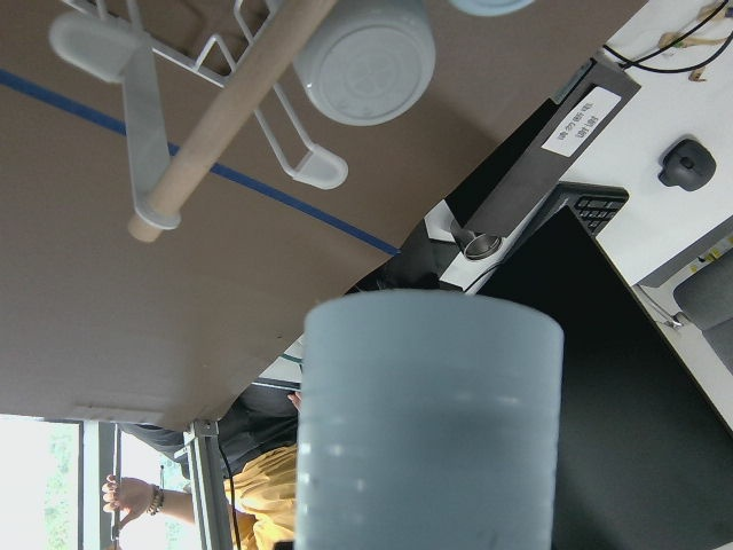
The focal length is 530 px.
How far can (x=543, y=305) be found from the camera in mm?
547

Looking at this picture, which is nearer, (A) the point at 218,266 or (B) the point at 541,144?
(A) the point at 218,266

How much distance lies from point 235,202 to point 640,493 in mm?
417

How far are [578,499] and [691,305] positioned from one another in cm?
158.9

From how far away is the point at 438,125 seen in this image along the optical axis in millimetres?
456

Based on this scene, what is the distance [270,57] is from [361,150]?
273 millimetres

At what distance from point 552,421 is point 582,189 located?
69.2 centimetres

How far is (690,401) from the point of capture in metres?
0.416

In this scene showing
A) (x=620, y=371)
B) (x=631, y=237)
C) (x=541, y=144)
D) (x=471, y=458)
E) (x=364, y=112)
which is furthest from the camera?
(x=631, y=237)

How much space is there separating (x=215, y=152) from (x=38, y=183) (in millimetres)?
255

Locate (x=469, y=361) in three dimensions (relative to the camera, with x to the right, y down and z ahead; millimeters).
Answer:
(20, 18, 107)

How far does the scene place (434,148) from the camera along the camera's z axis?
476 mm

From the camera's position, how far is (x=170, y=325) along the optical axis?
551 mm

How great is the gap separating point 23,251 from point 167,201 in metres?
0.286

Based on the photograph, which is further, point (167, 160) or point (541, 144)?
point (541, 144)

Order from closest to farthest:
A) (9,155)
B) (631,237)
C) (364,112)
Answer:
(364,112)
(9,155)
(631,237)

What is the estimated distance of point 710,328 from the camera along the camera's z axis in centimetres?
177.5

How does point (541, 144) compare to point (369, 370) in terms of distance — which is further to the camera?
point (541, 144)

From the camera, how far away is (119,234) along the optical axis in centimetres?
44.1

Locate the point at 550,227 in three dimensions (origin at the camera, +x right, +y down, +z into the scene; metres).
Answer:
(0.193, -0.048, 0.560)

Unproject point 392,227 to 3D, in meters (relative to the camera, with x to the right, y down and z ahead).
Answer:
(0.025, -0.047, 0.540)

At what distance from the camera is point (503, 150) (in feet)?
1.922

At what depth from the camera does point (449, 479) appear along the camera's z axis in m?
0.102
